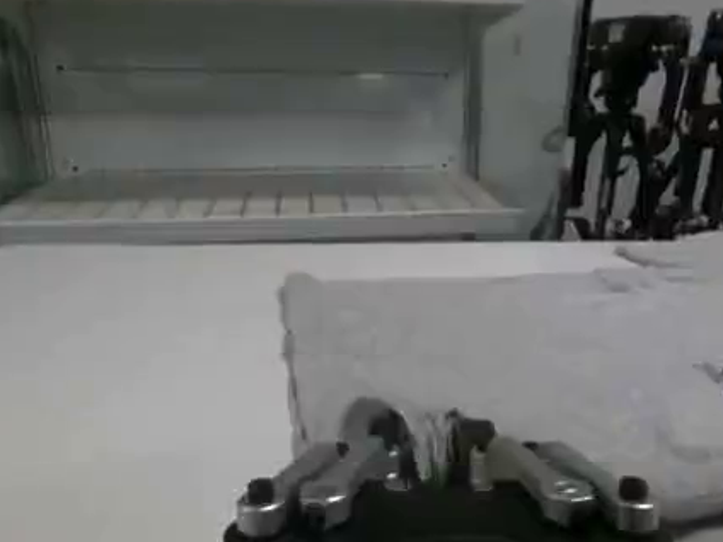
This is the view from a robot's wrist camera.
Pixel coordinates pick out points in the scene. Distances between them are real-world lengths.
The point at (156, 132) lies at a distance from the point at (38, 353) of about 941 mm.
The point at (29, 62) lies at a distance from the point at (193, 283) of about 931 mm.
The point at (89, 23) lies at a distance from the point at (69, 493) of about 1139 mm.
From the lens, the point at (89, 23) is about 1155 mm away.
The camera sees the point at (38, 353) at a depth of 390 mm.
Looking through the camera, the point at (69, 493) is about 266 mm away.
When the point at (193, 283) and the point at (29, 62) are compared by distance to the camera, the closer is the point at (193, 283).
